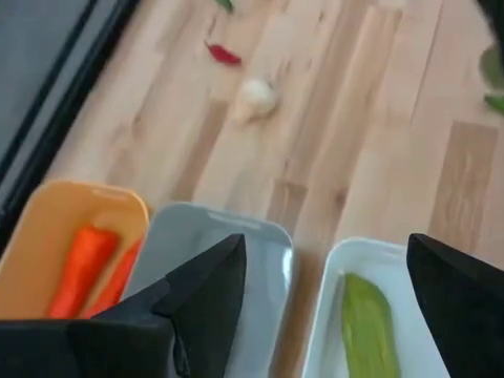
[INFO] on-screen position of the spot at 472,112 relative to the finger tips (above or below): Above.
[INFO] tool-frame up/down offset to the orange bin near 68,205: 86 millimeters down.
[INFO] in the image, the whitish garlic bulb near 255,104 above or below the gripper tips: Above.
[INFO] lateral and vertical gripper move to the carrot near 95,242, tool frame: 232 millimeters to the left and 123 millimeters down.
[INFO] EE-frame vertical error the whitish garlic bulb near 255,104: 17 millimeters up.
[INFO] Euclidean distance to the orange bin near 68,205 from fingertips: 374 millimeters.
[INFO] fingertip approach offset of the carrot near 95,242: 235 millimeters.
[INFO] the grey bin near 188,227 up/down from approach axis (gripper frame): 99 millimeters down.
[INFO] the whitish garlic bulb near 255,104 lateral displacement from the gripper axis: 57 millimeters to the left.
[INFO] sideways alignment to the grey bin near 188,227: 122 millimeters to the left.
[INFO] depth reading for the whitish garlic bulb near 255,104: 393 millimeters.
